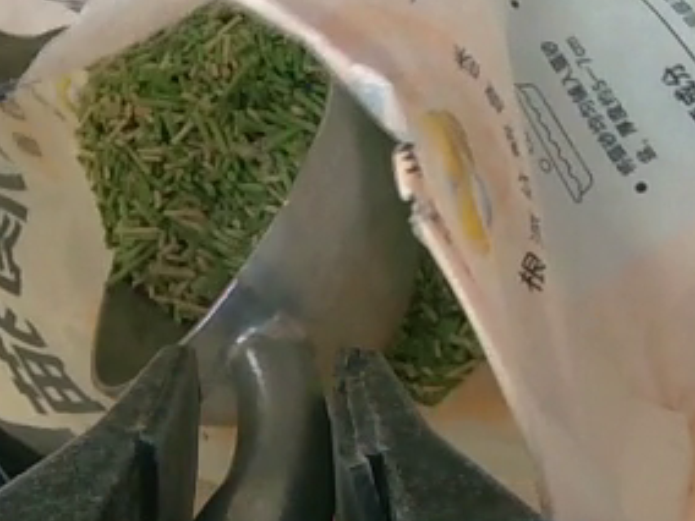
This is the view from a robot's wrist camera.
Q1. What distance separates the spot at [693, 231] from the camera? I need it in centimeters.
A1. roughly 16.5 centimeters

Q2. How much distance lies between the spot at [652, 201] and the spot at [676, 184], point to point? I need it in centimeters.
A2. roughly 0.7 centimeters

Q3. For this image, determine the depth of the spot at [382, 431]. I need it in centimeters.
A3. roughly 10.7 centimeters

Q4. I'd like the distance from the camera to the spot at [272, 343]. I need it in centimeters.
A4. roughly 15.2 centimeters

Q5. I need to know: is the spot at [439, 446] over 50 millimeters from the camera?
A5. yes

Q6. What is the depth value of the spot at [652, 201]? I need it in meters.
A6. roughly 0.163 meters

